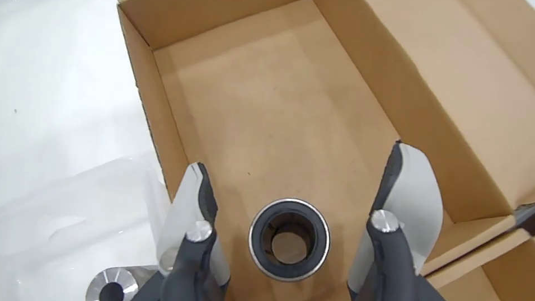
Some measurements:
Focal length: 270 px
How far from the camera would you say the metal bushing at 290,238 is?
Approximately 9.0 in.
How far from the camera would you say the cardboard box at 285,67 is?
Approximately 11.4 in.
For my lab report, what is the width of the metal bushing at 290,238?
roughly 2.0 in
How far apart, point to point, are the cardboard box at 285,67 and the metal bushing at 290,238?
About 7.0 in apart.
